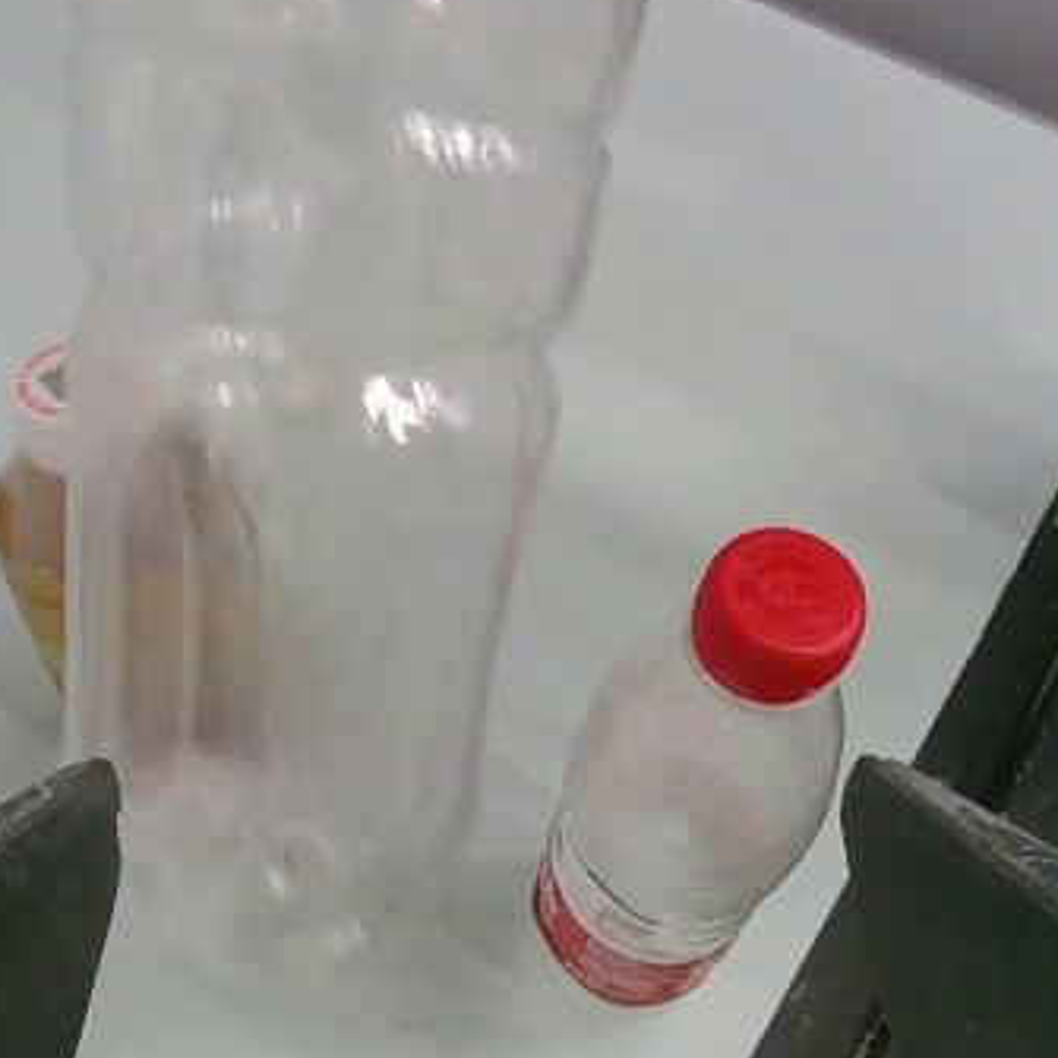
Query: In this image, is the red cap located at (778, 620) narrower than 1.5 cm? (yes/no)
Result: no
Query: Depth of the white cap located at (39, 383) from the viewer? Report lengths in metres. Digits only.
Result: 0.302
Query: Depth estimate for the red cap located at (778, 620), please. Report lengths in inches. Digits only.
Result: 9.0
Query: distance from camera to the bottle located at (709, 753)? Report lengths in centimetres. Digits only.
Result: 25.6
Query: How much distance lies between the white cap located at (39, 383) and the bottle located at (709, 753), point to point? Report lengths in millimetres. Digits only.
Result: 184
